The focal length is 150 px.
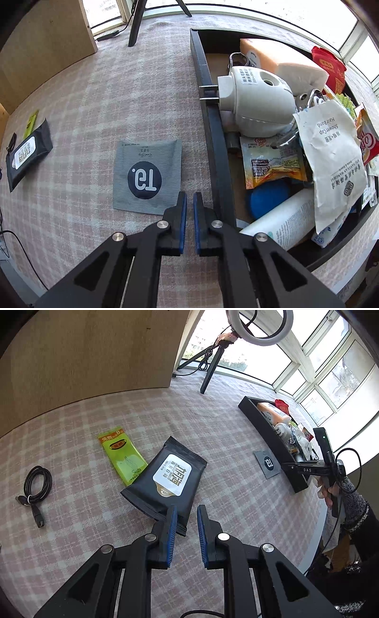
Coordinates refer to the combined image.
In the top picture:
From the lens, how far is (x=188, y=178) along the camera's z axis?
13.7 centimetres

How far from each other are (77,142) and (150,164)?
0.115 meters

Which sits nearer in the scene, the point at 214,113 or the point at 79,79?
the point at 214,113

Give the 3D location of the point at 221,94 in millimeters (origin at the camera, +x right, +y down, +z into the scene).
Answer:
(22, -44, 93)

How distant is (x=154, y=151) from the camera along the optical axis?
0.473ft

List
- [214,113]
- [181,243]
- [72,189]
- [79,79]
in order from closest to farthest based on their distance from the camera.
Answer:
[181,243]
[214,113]
[72,189]
[79,79]

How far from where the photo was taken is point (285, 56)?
103mm

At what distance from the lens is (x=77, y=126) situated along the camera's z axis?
0.161m

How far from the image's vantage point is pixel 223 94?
0.303 ft

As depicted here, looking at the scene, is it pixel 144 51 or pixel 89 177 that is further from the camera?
pixel 144 51

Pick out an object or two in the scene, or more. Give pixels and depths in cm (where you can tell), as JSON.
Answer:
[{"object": "paper bag", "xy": [331, 161]}, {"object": "black tray", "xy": [213, 133]}, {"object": "wipes pack", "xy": [28, 154]}, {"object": "grey square sachet", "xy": [146, 174], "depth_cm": 13.8}, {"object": "white tube", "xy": [284, 218]}]

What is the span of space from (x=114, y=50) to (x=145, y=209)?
0.297 metres

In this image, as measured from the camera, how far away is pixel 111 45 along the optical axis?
0.215m

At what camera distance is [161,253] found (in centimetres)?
6.6

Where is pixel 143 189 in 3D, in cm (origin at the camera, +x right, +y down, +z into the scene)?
(-4.5, 3.1, 13.5)

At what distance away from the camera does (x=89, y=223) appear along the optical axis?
0.416 feet

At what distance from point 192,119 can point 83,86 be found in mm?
214

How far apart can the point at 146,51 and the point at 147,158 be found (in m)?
0.194
